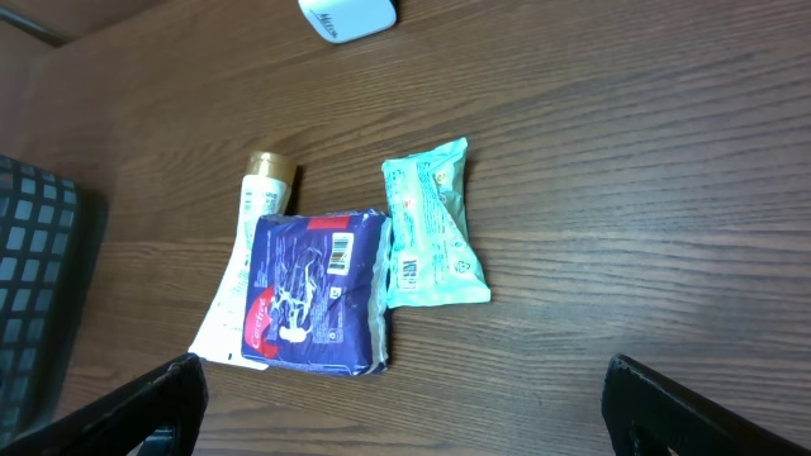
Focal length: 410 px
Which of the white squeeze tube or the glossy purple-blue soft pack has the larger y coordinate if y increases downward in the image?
The glossy purple-blue soft pack.
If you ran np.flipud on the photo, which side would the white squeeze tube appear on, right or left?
Left.
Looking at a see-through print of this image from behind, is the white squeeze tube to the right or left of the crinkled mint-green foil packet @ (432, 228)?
Right.
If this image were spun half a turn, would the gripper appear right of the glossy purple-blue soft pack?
No.
